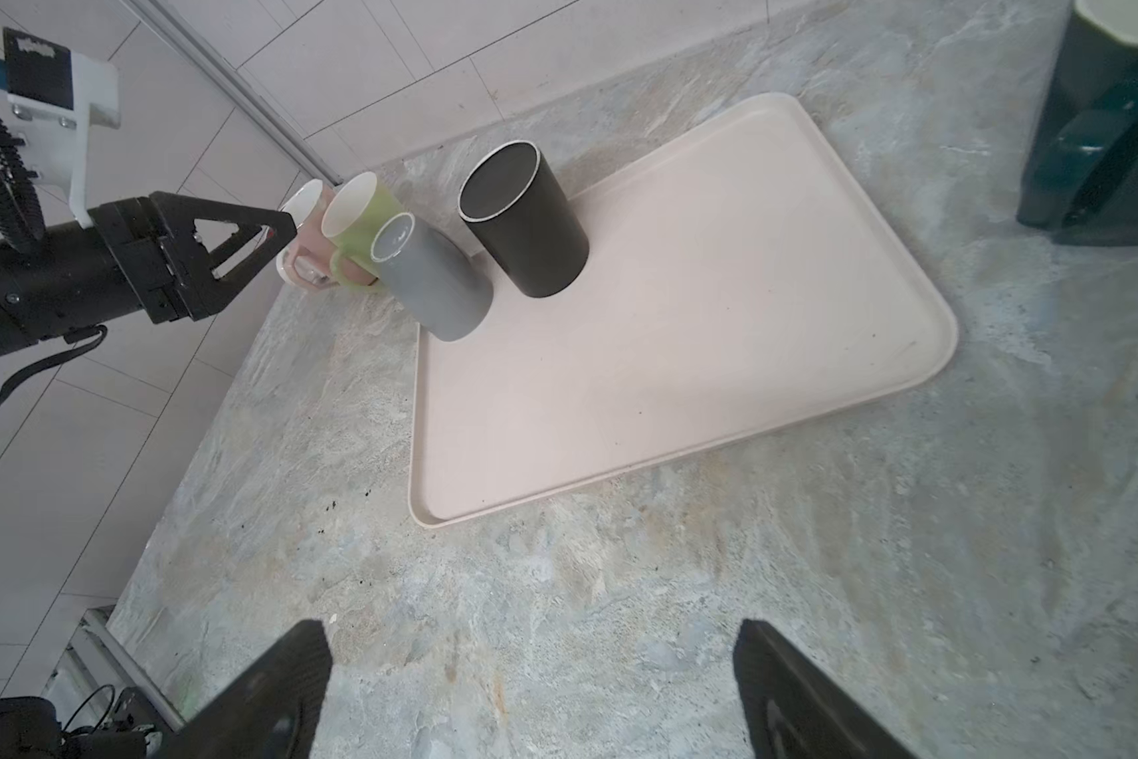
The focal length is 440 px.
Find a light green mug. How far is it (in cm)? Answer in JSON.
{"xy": [362, 206], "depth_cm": 49.7}
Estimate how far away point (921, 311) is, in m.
0.255
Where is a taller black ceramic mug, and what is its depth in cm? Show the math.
Location: (513, 203)
Edges: (485, 248), (565, 195)
Size in pixels = sqrt((565 - 485)^2 + (248 - 195)^2) = 96 px
Physical size ≈ 7.6 cm
Depth = focal length * physical size / size in pixels = 440 * 7.6 / 96 = 34.8 cm
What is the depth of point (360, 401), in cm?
50.3
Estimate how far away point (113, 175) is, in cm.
62.1
